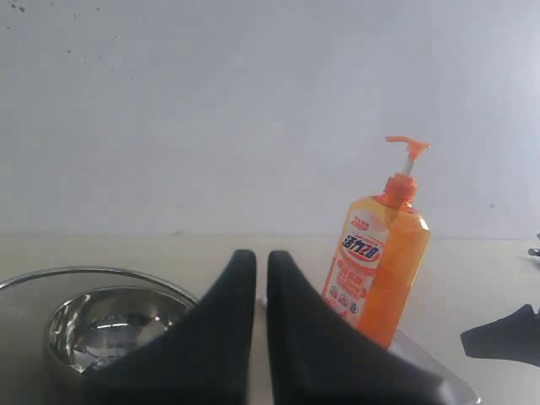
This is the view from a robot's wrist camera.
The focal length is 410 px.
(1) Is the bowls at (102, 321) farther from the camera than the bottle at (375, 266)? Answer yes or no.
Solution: No.
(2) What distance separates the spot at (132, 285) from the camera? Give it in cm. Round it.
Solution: 40 cm.
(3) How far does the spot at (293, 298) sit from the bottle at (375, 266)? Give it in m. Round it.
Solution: 0.40 m.
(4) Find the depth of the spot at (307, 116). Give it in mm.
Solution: 720 mm.
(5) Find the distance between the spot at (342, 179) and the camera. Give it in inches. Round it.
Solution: 33 in.
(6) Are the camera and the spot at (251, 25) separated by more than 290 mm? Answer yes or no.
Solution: Yes.
